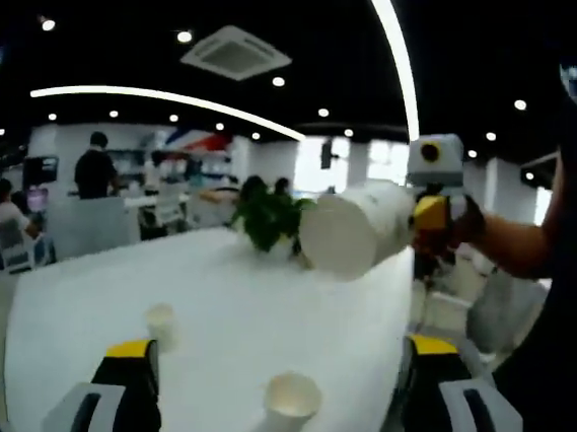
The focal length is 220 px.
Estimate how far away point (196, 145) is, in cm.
505.3
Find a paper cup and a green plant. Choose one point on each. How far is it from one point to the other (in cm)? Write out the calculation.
Paper cup: pixel (355, 227), depth: about 11.0 cm
Green plant: pixel (271, 216), depth: about 77.3 cm
Gap across the image: about 11.7 cm
Depth gap = 77.3 - 11.0 = 66.3 cm
Total distance = sqrt(gap across the image^2 + depth gap^2) = sqrt(11.7^2 + 66.3^2) = 67.3 cm
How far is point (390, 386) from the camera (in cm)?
31.5
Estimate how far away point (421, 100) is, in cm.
232.2
